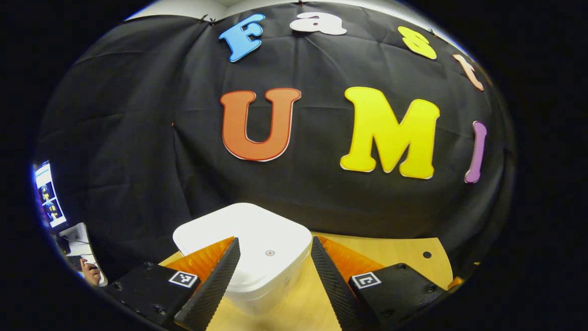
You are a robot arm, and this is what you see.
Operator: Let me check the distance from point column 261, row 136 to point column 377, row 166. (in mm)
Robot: 386 mm
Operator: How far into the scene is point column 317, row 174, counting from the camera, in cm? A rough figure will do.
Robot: 50 cm
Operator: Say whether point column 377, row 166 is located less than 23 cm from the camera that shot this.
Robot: nope
